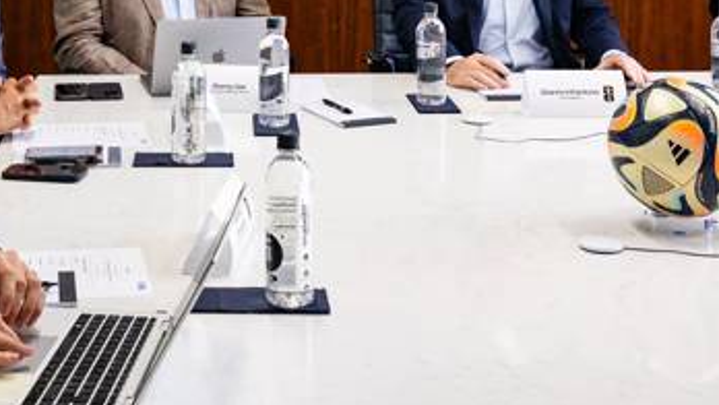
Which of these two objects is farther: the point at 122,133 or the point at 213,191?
the point at 122,133

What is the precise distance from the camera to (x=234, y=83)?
3102mm

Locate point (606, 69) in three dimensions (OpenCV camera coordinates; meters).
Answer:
(0.65, -0.35, 3.47)

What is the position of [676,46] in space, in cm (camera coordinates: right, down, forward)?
(134, -66, 560)

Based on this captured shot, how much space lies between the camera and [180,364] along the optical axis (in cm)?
147

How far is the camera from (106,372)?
1399mm

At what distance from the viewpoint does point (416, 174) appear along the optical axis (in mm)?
2484

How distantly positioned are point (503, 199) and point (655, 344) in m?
0.76

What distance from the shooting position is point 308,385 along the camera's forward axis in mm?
1416

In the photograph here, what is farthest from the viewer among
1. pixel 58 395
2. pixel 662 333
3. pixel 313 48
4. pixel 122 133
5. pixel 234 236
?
pixel 313 48

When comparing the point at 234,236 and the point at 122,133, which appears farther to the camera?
the point at 122,133

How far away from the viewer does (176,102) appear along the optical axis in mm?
2576

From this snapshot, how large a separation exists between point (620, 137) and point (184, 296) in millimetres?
780

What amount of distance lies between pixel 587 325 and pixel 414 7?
253 centimetres

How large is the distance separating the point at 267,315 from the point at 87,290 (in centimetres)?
26

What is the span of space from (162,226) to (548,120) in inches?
50.4

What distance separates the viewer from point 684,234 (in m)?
2.07

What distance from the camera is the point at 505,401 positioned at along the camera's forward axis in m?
1.38

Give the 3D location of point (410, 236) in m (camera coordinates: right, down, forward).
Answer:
(0.08, 0.05, 2.04)

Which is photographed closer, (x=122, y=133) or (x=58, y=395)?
(x=58, y=395)

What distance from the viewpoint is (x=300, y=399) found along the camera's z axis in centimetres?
137

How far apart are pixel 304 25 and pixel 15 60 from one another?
121 centimetres

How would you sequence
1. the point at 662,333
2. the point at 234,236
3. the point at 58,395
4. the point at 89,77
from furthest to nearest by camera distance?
the point at 89,77, the point at 234,236, the point at 662,333, the point at 58,395
